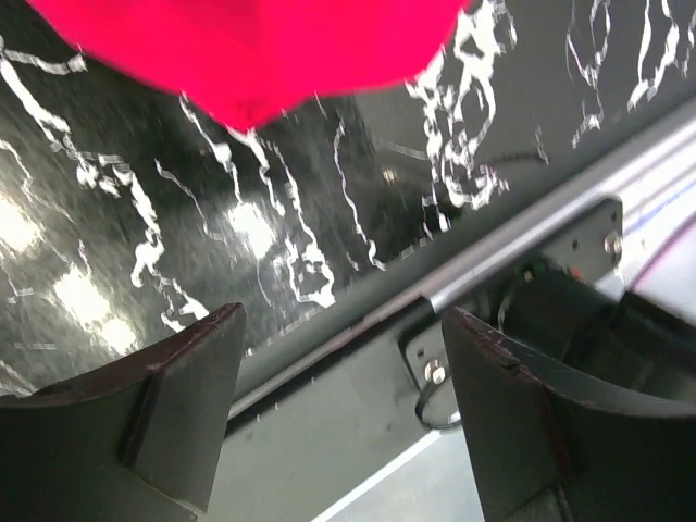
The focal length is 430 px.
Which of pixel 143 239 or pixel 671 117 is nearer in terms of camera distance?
pixel 143 239

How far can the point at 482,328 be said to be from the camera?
0.123m

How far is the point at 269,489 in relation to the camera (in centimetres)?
28.1

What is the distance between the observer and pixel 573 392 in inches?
3.09

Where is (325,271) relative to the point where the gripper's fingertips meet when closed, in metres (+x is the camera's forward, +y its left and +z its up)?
(0.086, 0.011, 0.016)

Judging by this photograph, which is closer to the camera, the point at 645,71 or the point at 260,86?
the point at 260,86

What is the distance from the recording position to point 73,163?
16.3 cm

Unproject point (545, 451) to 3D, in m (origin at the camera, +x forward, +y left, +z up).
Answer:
(0.077, -0.036, -0.034)

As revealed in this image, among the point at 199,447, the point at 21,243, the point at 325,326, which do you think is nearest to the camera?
the point at 199,447

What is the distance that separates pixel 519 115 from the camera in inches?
9.80

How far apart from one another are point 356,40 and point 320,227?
89mm

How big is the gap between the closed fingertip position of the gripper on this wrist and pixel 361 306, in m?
0.123

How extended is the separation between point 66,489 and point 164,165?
0.143m

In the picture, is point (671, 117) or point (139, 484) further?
point (671, 117)

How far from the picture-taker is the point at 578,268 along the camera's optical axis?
319 millimetres

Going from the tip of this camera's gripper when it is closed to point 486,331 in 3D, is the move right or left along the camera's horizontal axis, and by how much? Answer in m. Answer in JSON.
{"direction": "right", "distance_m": 0.041}

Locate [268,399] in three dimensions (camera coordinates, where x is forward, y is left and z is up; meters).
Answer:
(0.256, 0.049, -0.081)

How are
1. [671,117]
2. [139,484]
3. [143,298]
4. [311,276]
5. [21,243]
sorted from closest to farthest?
[139,484] < [21,243] < [143,298] < [311,276] < [671,117]

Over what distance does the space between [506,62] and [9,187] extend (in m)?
0.240

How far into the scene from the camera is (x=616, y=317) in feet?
0.736

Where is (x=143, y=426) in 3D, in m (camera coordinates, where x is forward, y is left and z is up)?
(0.078, 0.038, -0.030)

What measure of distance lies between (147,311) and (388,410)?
0.584 feet

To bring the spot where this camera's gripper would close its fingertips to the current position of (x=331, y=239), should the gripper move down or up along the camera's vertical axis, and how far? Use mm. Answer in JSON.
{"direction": "up", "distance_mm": 33}

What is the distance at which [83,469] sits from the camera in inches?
2.40

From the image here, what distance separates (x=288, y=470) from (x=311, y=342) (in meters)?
0.094

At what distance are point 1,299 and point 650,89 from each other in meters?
0.394

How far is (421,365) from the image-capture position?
0.286m
